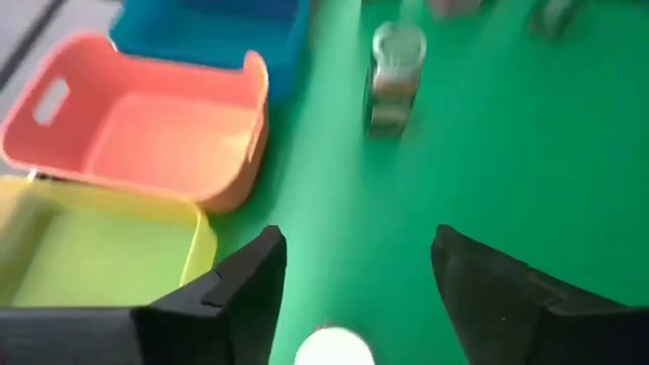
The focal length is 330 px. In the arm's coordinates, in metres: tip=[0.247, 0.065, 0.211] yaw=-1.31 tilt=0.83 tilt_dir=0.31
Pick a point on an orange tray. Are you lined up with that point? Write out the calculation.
Orange tray: at (147, 126)
Going straight down, the gripper lands at: (351, 313)
Gap right in the image ~ -0.219 m
Gap up in the image ~ 0.189 m
Image right, in the arm's axes = (cos(yaw), sin(yaw)) = (cos(-1.31), sin(-1.31)) = (0.258, -0.966)
Image up, in the arm's axes = (-sin(yaw), cos(yaw)) = (0.966, 0.258)
Move = gap right * image right + gap up * image up = -0.219 * (0.258, -0.966) + 0.189 * (0.966, 0.258) = (0.126, 0.260) m
Goal = tip + move = (0.247, 0.065) + (0.126, 0.260) = (0.373, 0.325) m
Distance to move = sqrt(0.126**2 + 0.260**2) = 0.289 m
Lined up (within 0.02 m)? 0.289 >= 0.02, so no
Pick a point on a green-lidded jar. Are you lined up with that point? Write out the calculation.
Green-lidded jar: at (400, 40)
Going straight down, the gripper lands at: (351, 313)
Gap right in the image ~ 0.044 m
Gap up in the image ~ 0.195 m
Image right, in the arm's axes = (cos(yaw), sin(yaw)) = (cos(-1.31), sin(-1.31)) = (0.258, -0.966)
Image up, in the arm's axes = (-sin(yaw), cos(yaw)) = (0.966, 0.258)
Move = gap right * image right + gap up * image up = 0.044 * (0.258, -0.966) + 0.195 * (0.966, 0.258) = (0.200, 0.008) m
Goal = tip + move = (0.247, 0.065) + (0.200, 0.008) = (0.447, 0.073) m
Distance to move = sqrt(0.200**2 + 0.008**2) = 0.200 m
Lined up (within 0.02 m)? 0.200 >= 0.02, so no
